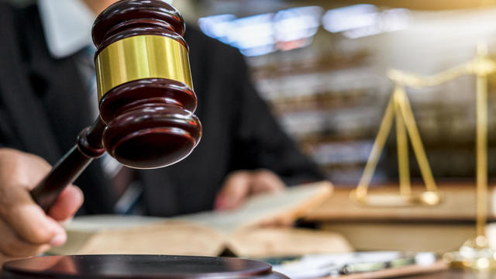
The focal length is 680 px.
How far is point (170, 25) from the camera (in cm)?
52.9
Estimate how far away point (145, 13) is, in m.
0.520
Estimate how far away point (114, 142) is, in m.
0.508
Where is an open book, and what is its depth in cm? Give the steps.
Position in the image: (211, 230)
Edges: (51, 251), (342, 237)
Size in the image = √((342 − 51)² + (251 − 237)²) = 291 px
Physical size ≈ 36.0 cm
Depth = focal length × physical size / size in the image = 680 × 36.0 / 291 = 84.1 cm
